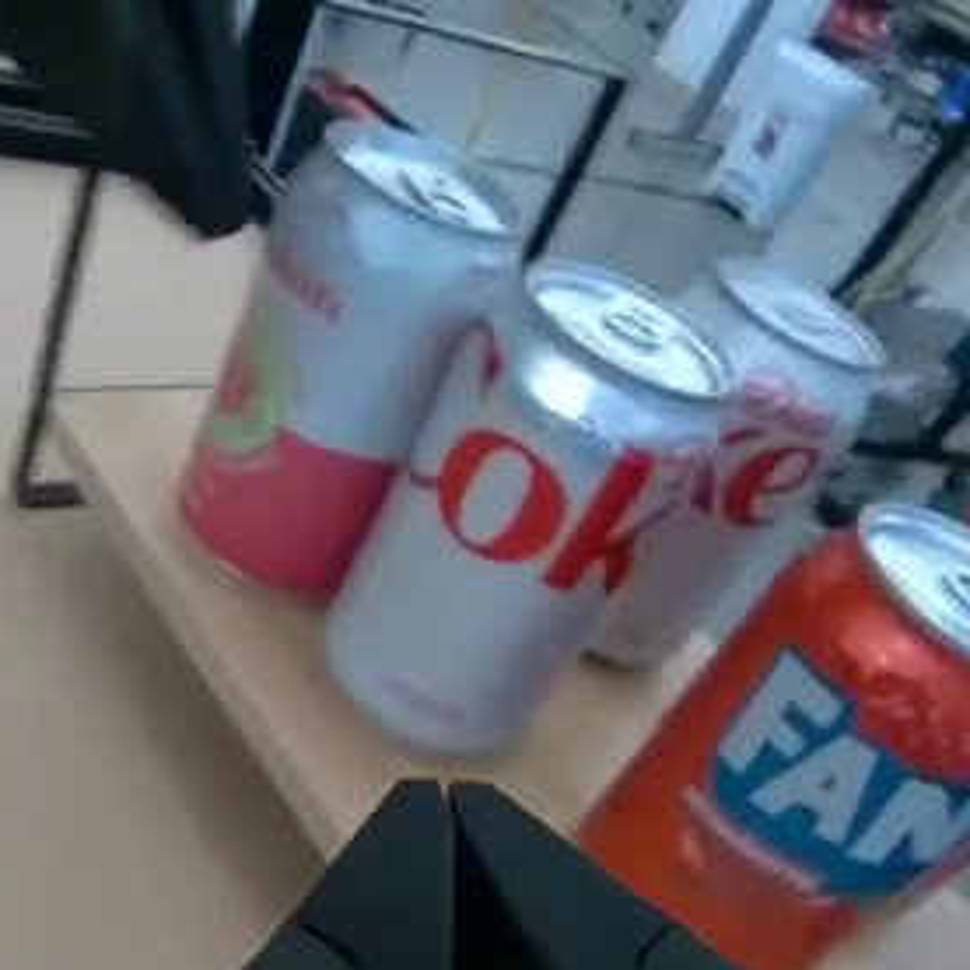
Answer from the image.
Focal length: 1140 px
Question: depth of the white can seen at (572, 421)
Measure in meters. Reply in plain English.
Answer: From where the picture was taken, the white can seen at (572, 421) is about 0.25 m away.

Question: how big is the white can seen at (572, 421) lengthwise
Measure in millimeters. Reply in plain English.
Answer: Taking its longest dimension, the white can seen at (572, 421) measures about 129 mm.

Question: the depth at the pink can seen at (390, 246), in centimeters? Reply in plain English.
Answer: Looking through the camera, the pink can seen at (390, 246) is about 28 cm away.

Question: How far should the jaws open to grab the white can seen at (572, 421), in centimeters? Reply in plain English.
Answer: The white can seen at (572, 421) is roughly 6 cm across.

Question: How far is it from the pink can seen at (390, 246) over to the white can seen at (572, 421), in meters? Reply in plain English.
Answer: The white can seen at (572, 421) lies at a distance from the pink can seen at (390, 246) of about 0.07 m.

